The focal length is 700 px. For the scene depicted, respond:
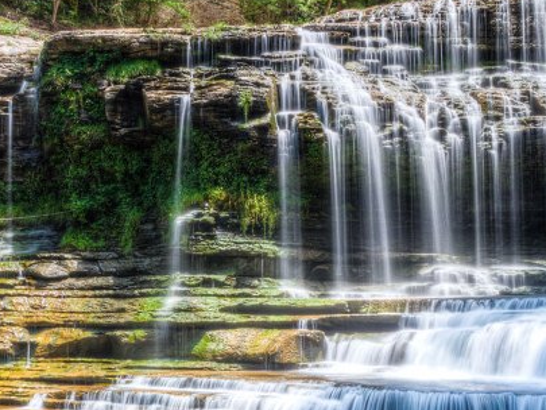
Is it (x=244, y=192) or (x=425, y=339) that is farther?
(x=244, y=192)

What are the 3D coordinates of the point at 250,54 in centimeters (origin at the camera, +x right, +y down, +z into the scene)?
(-56, -357, 1674)

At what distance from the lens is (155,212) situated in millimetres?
15926

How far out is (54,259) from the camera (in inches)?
563

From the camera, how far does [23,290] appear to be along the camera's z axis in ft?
44.7

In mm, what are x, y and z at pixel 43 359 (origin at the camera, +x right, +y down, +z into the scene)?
(-4137, 2785, 12527)

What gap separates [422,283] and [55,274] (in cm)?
792

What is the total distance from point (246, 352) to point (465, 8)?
11667 mm

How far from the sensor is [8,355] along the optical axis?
41.4 feet

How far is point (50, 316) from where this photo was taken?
513 inches

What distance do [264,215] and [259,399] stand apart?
6.50m

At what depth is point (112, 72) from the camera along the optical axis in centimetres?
1623

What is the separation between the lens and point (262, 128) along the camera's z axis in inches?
603

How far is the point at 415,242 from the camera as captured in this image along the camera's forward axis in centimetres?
1641

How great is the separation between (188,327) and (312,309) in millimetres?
2324

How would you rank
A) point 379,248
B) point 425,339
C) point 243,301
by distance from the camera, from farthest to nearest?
point 379,248, point 243,301, point 425,339

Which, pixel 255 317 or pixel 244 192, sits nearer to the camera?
pixel 255 317

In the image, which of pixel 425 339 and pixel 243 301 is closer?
pixel 425 339

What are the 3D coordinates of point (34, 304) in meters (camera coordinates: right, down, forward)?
(-4.58, 1.90, 13.34)

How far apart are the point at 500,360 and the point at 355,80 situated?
27.7 ft

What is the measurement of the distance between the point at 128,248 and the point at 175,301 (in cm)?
232

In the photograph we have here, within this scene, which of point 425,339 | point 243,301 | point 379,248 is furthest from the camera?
point 379,248

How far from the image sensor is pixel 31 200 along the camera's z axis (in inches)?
687
